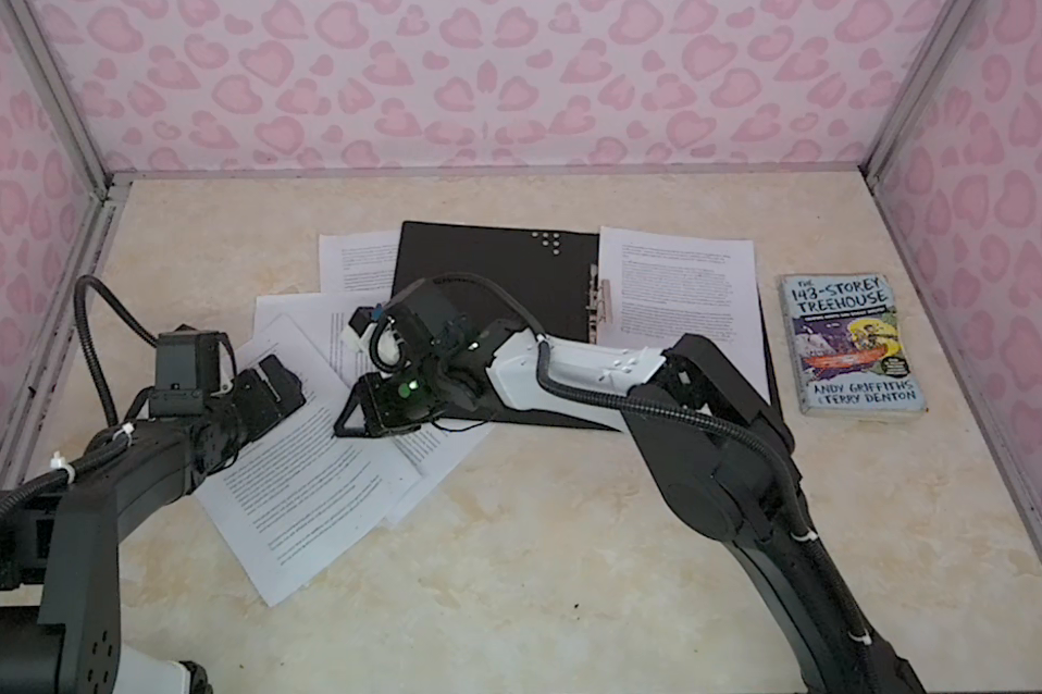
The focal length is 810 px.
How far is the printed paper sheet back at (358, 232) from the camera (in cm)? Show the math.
Edge pixels: (319, 233), (398, 231)
Physical size ≈ 11.3 cm
Size in the image = √((398 - 319)² + (233 - 231)²) = 79 px
Depth = focal length · physical size / size in the image = 810 · 11.3 / 79 = 115.9 cm
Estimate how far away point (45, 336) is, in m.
1.110
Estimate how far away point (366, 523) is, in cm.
89.0
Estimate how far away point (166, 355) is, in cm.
74.5
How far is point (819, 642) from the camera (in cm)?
62.8
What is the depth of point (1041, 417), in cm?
94.8
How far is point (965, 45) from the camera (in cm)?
106.3
